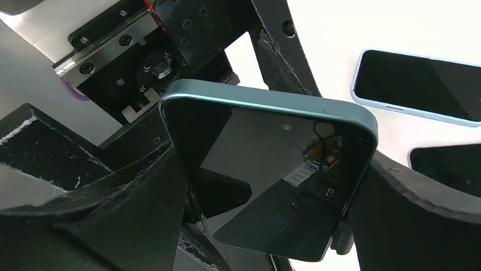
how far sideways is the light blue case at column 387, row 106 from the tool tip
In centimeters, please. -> 13.9 cm to the right.
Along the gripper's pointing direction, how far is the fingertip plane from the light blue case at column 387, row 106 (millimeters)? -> Approximately 152 mm.
